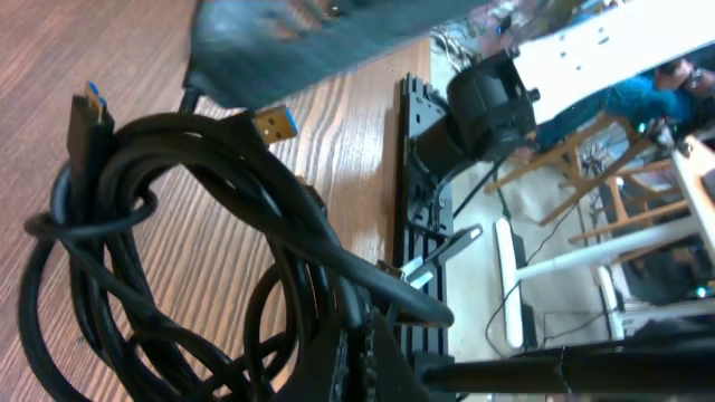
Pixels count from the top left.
Of the two, the blue-cored plug at (86, 112) and the spot at pixel (506, 65), the farther is the spot at pixel (506, 65).
Of the two, the wooden table at (67, 45) and the spot at pixel (684, 268), the farther is the spot at pixel (684, 268).
Of the two, the spot at pixel (559, 300) and the spot at pixel (687, 64), the farther is the spot at pixel (559, 300).
Of the two, the spot at pixel (160, 58) and the spot at pixel (127, 269), the farther is the spot at pixel (160, 58).
In camera coordinates, the spot at pixel (250, 198) has a depth of 9.3 centimetres.
The 3D distance between the blue-cored plug at (86, 112) and the spot at pixel (506, 65) comes to 33.1 centimetres.
